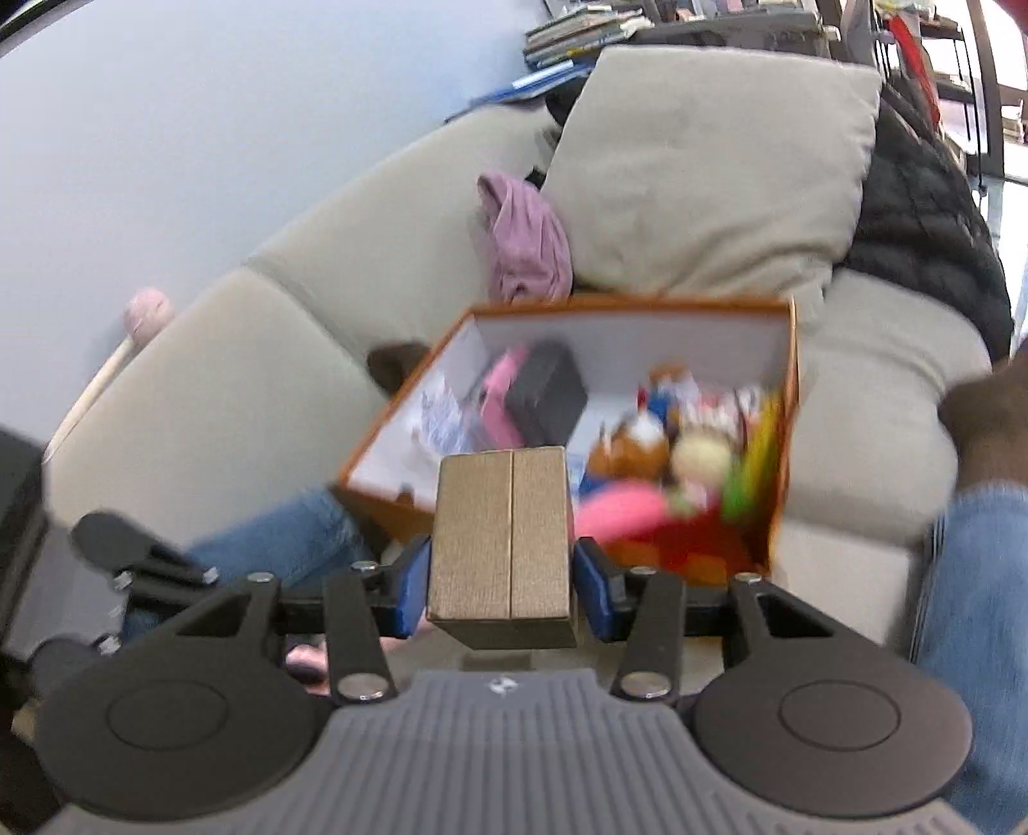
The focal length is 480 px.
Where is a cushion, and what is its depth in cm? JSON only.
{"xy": [715, 172], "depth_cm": 45.4}
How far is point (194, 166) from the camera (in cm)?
56.7
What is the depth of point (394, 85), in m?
0.792
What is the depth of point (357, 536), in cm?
41.4
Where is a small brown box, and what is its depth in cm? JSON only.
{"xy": [501, 534], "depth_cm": 12.3}
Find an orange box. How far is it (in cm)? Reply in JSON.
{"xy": [733, 343], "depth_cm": 33.7}
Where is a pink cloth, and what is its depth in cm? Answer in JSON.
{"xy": [530, 241], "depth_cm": 56.5}
